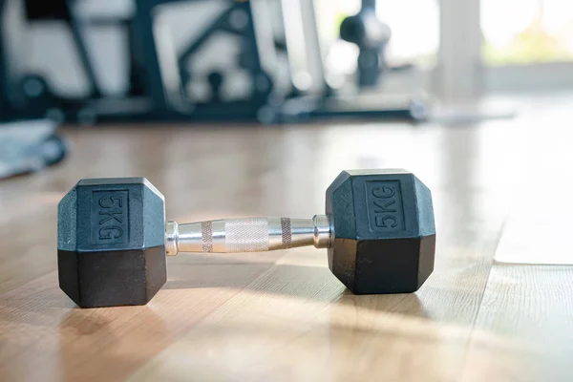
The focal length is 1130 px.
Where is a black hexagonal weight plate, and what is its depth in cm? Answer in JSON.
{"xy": [112, 242], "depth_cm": 76.6}
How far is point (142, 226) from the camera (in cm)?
77.1
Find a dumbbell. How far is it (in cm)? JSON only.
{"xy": [143, 239], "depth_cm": 76.9}
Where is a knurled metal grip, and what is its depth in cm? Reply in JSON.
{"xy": [247, 235], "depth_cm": 81.8}
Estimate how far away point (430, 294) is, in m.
0.820
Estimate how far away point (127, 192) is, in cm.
77.4
